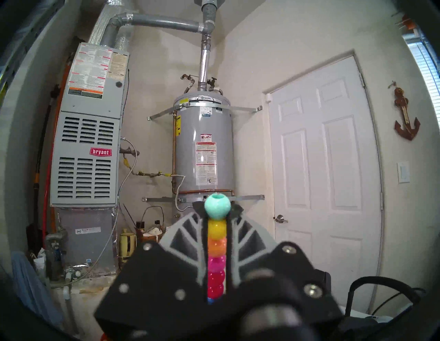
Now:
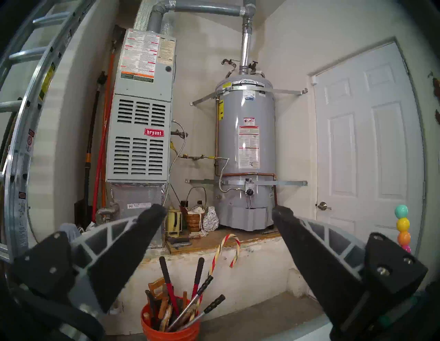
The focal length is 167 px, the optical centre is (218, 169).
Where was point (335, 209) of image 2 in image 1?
[291, 222]
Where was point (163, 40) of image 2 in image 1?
[115, 55]
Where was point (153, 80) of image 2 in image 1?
[101, 96]
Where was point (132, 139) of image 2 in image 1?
[77, 160]
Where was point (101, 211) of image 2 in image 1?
[48, 237]
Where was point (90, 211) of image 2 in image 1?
[40, 235]
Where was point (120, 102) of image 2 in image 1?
[65, 119]
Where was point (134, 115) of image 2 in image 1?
[80, 133]
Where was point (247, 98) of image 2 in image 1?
[204, 115]
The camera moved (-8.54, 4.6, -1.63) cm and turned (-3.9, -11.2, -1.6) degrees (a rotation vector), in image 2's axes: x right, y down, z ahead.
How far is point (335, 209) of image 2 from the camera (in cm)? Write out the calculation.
In image 1: (291, 222)
Lens distortion: too large to triangulate
Depth by eye ≈ 121.9 cm
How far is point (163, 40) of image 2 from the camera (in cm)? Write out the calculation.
In image 1: (115, 55)
Lens distortion: too large to triangulate
Depth by eye ≈ 101.6 cm
